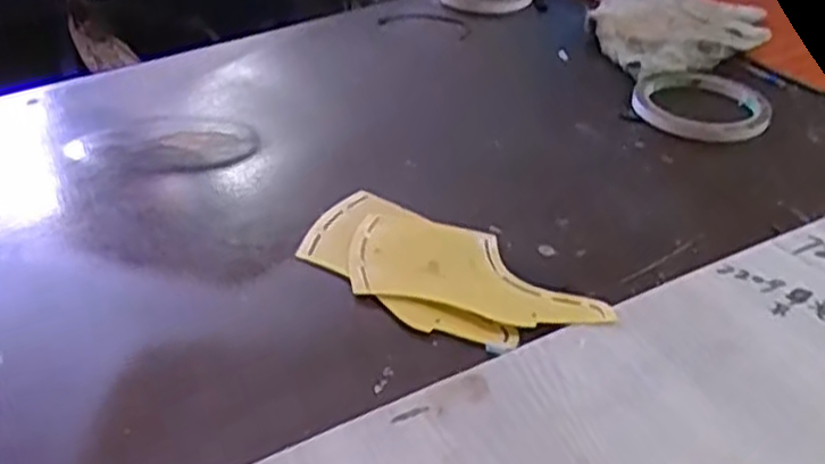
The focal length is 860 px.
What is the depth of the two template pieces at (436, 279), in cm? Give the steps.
Edge pixels: (315, 220), (612, 321)
Actual size ≈ 16.4 cm
Size in pixels = sqrt((612 - 315)^2 + (321 - 220)^2) = 314 px
Distance = focal length * actual size / size in pixels = 860 * 16.4 / 314 = 44.9 cm
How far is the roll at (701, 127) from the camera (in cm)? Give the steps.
Edge pixels: (631, 95), (771, 119)
Actual size ≈ 10.2 cm
Size in pixels = sqrt((771 - 631)^2 + (119 - 95)^2) = 142 px
Distance = focal length * actual size / size in pixels = 860 * 10.2 / 142 = 61.8 cm
